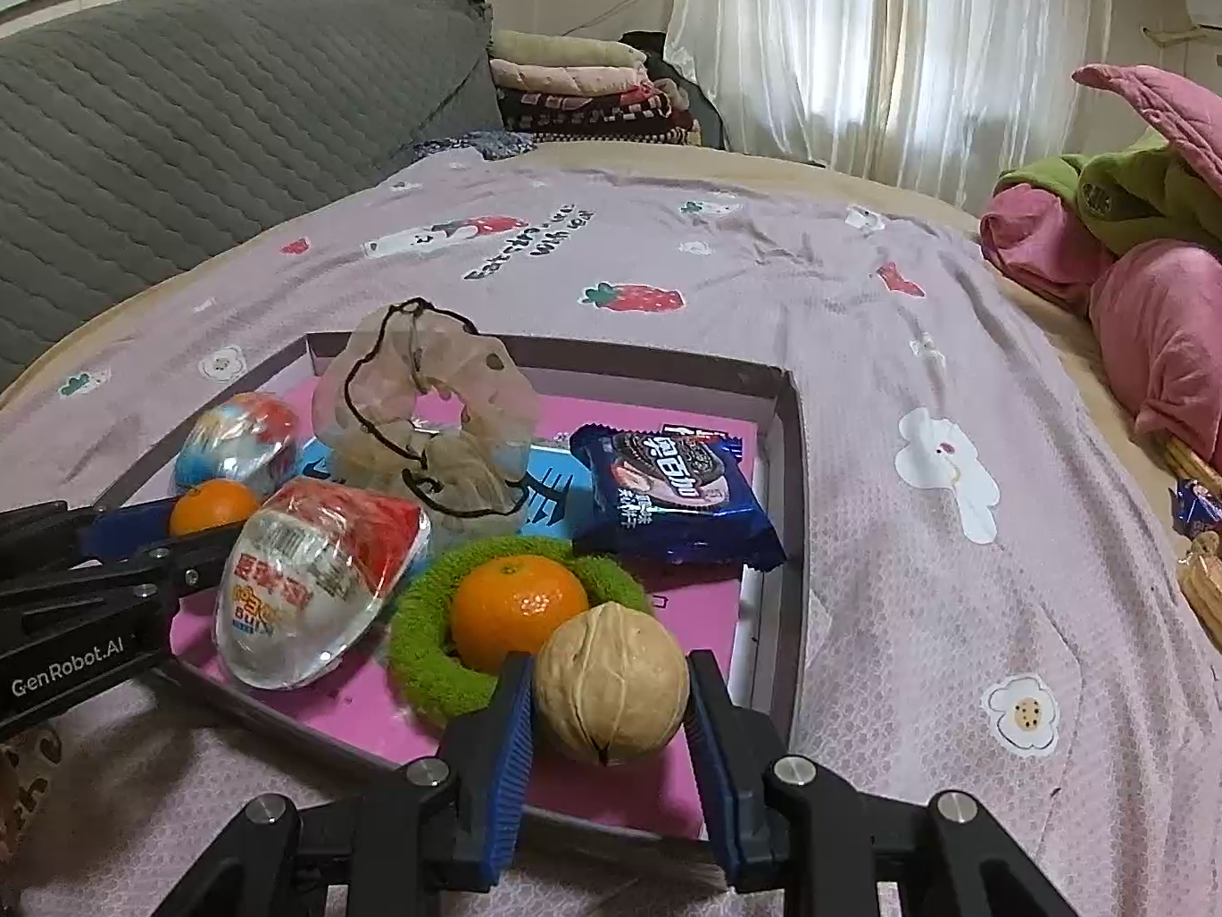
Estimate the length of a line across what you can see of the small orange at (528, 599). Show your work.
Physical span ≈ 3.9 cm
Endpoints: (451, 635), (577, 577)
Span in pixels = sqrt((577 - 451)^2 + (635 - 577)^2) = 139 px
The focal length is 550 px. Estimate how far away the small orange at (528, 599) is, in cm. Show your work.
Depth = focal length * physical span / span in pixels = 550 * 3.9 / 139 = 15.4 cm
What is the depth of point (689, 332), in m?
0.36
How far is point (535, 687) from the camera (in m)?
0.10
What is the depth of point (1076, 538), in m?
0.21
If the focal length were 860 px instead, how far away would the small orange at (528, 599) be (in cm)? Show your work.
Depth = focal length * physical span / span in pixels = 860 * 3.9 / 139 = 24.1 cm
